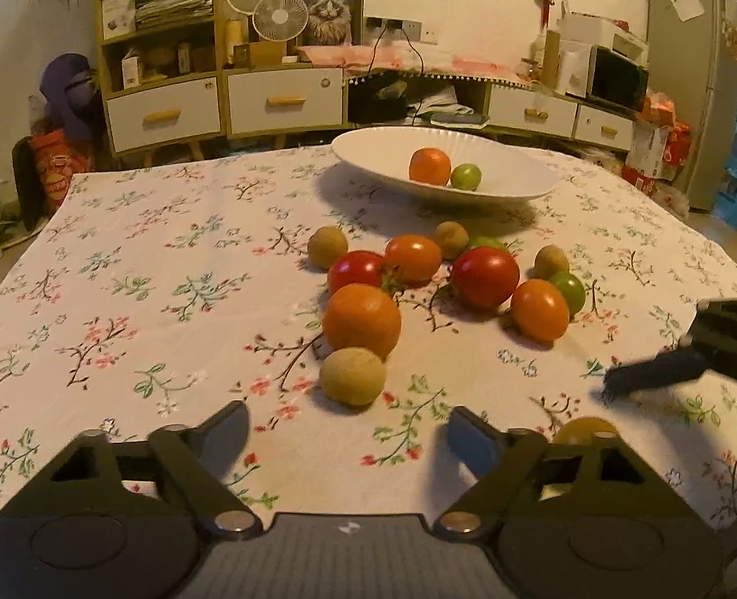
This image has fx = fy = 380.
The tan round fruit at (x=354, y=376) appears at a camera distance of 15.4cm.
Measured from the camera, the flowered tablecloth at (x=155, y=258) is 24.5cm away.
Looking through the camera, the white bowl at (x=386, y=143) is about 38.8cm away.
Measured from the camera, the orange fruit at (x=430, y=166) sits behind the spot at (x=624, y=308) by 9.4cm.
